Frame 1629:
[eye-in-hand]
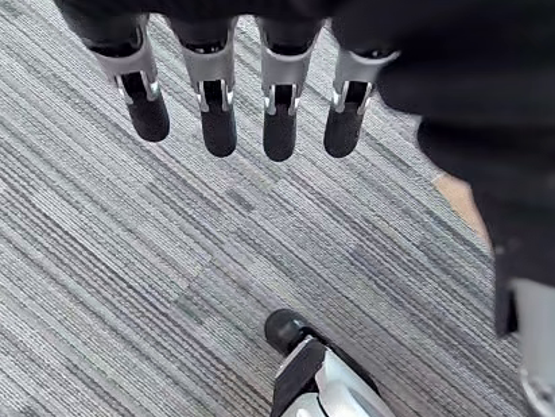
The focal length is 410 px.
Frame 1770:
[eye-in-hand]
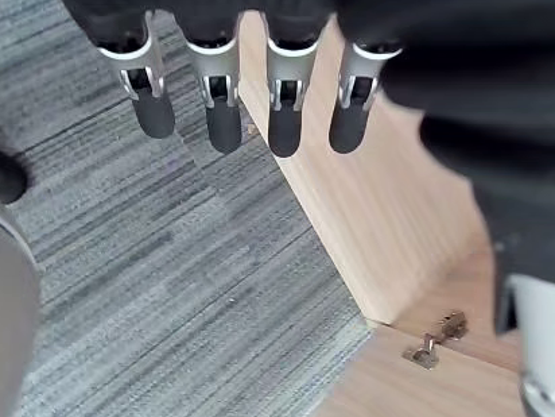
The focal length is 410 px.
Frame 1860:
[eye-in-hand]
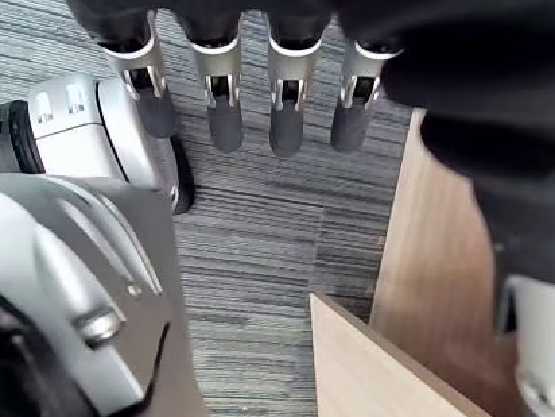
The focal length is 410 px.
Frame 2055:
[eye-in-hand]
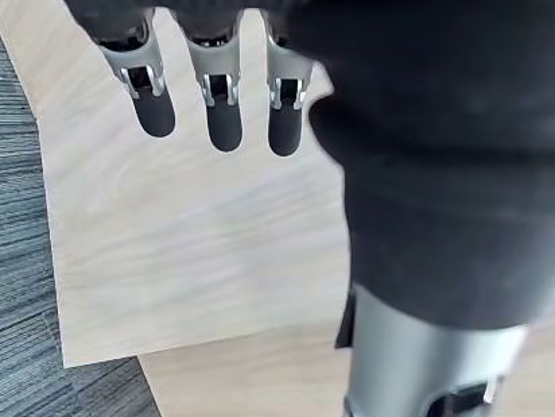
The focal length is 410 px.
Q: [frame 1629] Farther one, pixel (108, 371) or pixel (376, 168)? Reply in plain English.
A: Pixel (376, 168), by depth.
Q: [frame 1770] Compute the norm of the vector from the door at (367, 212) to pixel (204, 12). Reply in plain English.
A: Best guess: 60.7 centimetres.
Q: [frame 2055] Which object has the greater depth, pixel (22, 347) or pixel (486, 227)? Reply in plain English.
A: Pixel (22, 347), by depth.
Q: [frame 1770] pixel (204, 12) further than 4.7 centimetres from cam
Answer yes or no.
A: yes
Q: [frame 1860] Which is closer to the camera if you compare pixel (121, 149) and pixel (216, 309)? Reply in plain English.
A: Pixel (121, 149), by the look of it.
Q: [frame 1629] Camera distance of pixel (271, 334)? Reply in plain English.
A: Pixel (271, 334) sits about 54.5 centimetres away.
